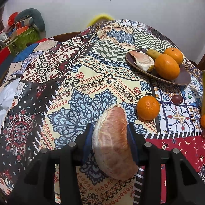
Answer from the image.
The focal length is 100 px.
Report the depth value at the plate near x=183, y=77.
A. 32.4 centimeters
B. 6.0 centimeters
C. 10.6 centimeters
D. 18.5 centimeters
D
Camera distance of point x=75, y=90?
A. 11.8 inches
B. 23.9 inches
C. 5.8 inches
C
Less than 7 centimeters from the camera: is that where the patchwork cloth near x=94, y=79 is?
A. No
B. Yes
A
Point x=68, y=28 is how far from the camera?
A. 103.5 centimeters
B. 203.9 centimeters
A
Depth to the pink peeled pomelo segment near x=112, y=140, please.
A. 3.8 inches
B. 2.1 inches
A
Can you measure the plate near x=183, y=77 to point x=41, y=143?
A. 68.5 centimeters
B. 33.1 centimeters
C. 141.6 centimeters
B
